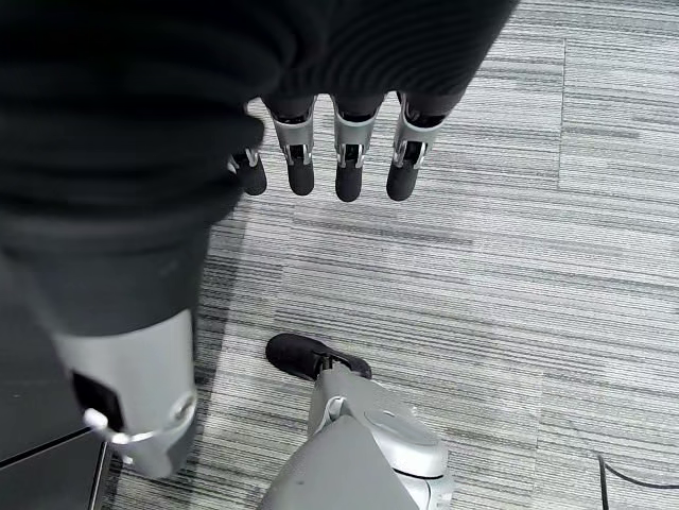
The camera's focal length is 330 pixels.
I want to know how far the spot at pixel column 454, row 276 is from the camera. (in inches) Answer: 22.4 inches
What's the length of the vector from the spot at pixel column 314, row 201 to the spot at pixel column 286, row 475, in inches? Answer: 19.5 inches
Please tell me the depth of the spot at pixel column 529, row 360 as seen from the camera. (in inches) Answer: 21.1 inches
